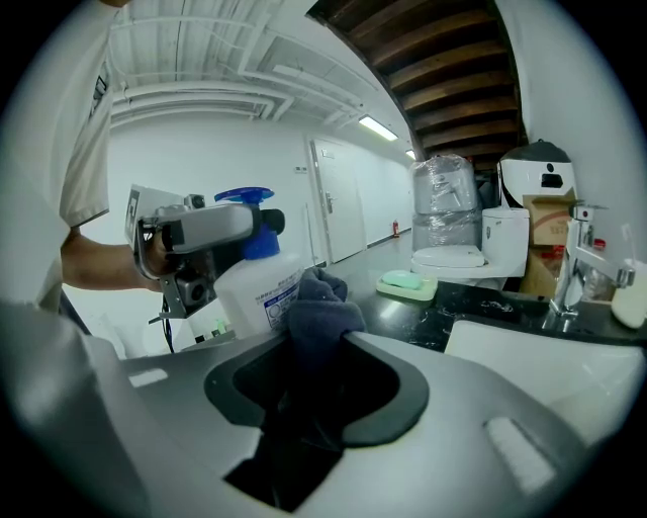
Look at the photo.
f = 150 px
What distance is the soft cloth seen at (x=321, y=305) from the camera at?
approx. 9.5 cm
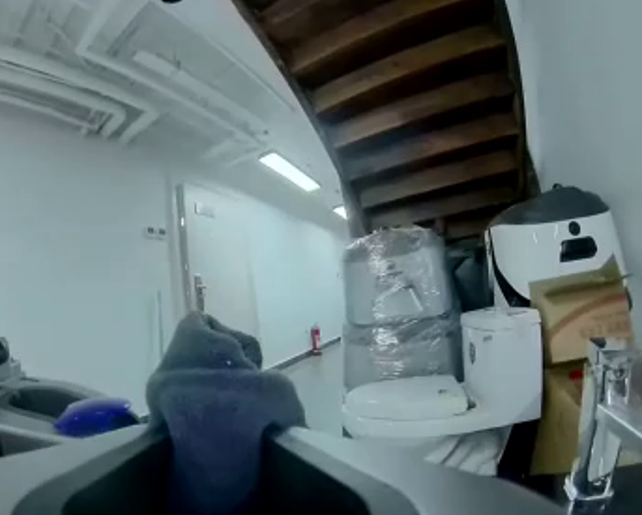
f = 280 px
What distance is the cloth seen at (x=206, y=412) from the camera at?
approx. 8.2 cm
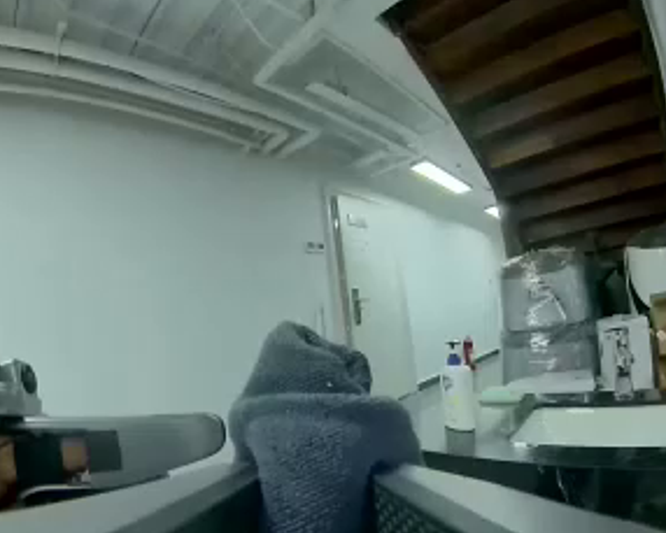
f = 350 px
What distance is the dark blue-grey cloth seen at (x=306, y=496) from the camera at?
approx. 8.9 cm
